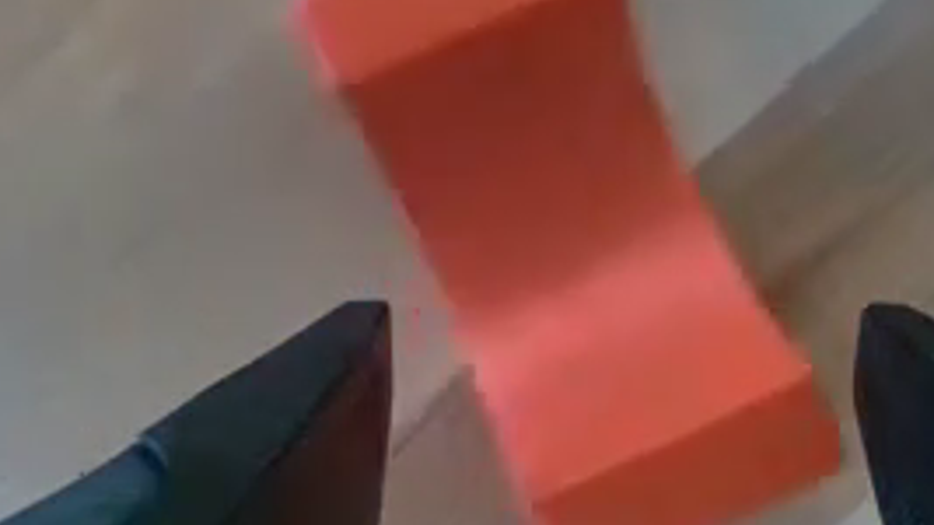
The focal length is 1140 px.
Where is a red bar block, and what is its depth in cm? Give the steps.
Location: (638, 365)
Endpoints: (444, 291), (690, 180)
Size in the image = √((690 - 444)² + (291 - 180)²) = 270 px
Physical size ≈ 2.8 cm
Depth = focal length · physical size / size in the image = 1140 · 2.8 / 270 = 11.8 cm
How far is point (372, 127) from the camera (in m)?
0.108
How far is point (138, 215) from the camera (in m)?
0.128
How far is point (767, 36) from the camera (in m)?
0.132
